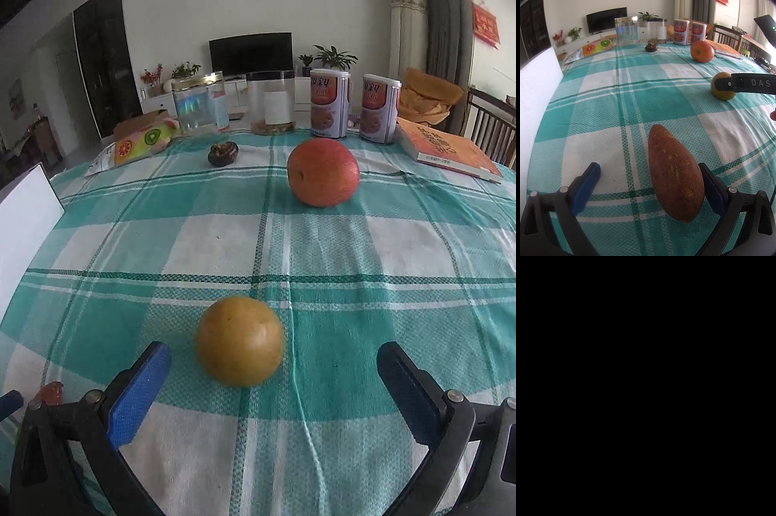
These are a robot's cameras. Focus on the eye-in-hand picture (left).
gripper opening for the yellow round fruit at [240, 341] (m)	0.045
depth order the orange book at [448, 151] vs the yellow round fruit at [240, 341] - farther	orange book
nearest to cam (the fruit-print packet at [138, 143]|the red-orange apple at [323, 172])	red-orange apple
